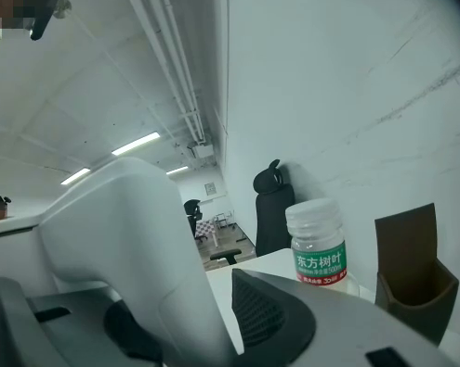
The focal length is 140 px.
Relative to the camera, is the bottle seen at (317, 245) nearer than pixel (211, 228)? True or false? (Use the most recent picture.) true
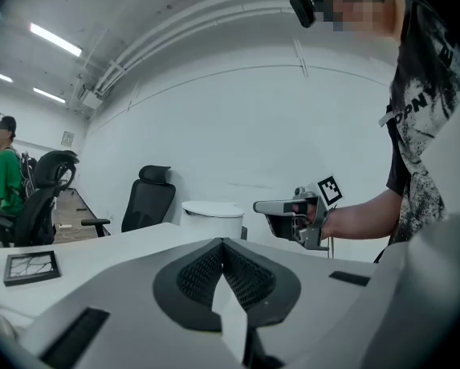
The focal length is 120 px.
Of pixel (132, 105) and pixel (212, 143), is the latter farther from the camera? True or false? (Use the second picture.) false
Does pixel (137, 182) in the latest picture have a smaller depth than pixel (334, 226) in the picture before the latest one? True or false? false
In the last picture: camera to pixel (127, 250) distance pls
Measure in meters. 0.32
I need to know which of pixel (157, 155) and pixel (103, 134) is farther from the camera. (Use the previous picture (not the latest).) pixel (157, 155)
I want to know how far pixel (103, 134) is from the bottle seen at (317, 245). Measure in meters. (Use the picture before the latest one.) 4.43
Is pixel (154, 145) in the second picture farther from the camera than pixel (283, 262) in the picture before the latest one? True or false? true
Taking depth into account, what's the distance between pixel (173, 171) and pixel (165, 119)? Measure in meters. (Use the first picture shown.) 2.23
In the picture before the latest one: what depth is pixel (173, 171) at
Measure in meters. 5.09
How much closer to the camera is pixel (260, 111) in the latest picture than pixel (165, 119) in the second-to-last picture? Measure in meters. 2.46
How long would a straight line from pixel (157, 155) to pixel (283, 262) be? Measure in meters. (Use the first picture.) 5.25
